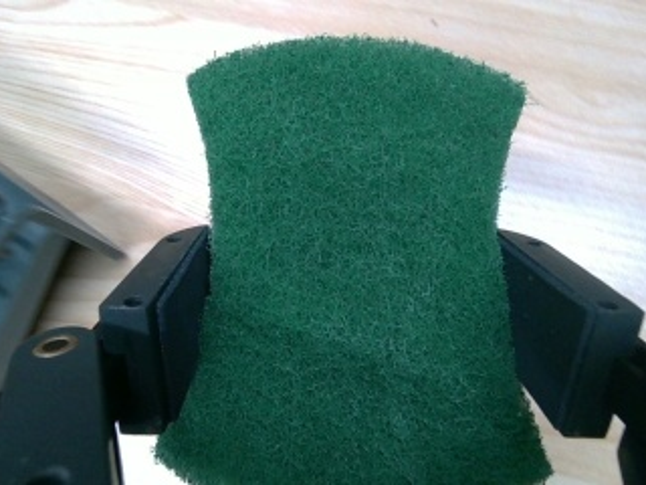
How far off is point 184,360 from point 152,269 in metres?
0.017

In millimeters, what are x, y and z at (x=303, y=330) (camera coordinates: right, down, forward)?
(-4, 16, 80)

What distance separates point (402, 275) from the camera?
7.8cm

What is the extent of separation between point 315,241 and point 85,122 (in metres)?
0.168

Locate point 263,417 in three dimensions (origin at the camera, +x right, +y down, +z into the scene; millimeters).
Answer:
(-11, 32, 79)

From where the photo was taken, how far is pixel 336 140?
0.260 feet

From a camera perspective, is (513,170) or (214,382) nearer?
(214,382)

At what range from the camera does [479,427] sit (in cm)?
7.7

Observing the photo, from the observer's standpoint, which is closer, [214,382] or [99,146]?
[214,382]

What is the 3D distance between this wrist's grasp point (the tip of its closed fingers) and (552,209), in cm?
10.4

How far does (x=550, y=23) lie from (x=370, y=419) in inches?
7.80

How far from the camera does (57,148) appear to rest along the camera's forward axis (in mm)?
194

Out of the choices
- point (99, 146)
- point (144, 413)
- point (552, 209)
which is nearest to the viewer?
point (144, 413)

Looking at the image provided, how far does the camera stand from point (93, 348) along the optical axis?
0.209 feet

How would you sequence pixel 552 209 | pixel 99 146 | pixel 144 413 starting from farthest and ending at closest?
1. pixel 99 146
2. pixel 552 209
3. pixel 144 413

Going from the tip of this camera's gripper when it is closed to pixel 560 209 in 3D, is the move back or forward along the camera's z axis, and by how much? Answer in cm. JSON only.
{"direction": "forward", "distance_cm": 5.9}

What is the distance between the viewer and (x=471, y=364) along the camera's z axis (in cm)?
7.9

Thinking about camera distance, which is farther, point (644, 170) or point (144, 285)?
point (644, 170)

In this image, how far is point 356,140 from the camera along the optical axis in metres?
0.079

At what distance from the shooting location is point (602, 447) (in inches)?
5.81

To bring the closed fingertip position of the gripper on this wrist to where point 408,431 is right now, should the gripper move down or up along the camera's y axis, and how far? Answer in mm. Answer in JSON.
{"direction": "down", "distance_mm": 24}

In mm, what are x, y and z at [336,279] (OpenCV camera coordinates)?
(2, 7, 79)

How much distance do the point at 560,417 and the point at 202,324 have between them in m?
0.066

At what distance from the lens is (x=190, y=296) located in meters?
0.081

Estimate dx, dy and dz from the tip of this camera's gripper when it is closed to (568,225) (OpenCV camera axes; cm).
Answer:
(8.8, -1.5, 5.7)

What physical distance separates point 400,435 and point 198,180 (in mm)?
140

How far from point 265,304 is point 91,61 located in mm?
187
